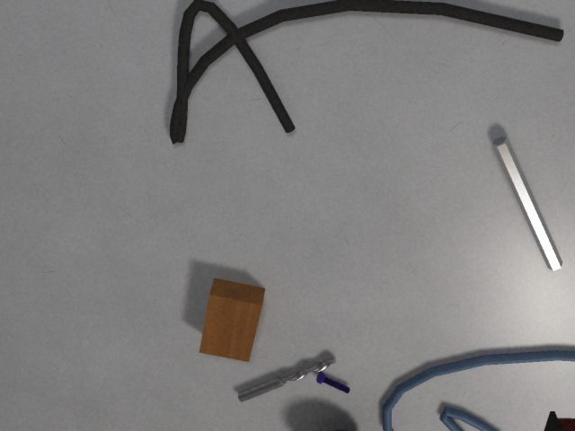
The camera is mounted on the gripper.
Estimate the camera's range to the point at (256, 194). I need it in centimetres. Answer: about 33.7 centimetres
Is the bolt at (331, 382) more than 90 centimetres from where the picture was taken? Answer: no
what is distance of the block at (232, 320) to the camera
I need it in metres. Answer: about 0.365 metres
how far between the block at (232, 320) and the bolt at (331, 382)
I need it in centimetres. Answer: about 8.2 centimetres
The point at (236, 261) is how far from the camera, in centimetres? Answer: about 36.1 centimetres
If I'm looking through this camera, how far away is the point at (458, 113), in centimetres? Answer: about 30.4 centimetres
